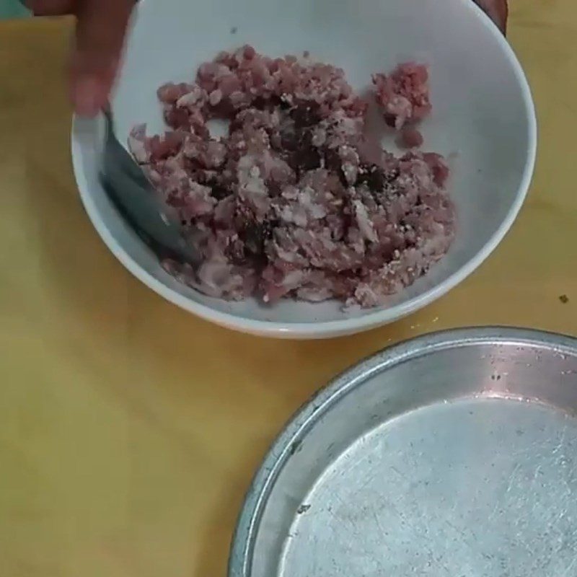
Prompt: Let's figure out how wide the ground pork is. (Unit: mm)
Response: 107 mm.

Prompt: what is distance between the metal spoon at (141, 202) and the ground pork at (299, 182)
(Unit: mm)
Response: 70 mm.

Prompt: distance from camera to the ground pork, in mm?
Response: 633 mm.

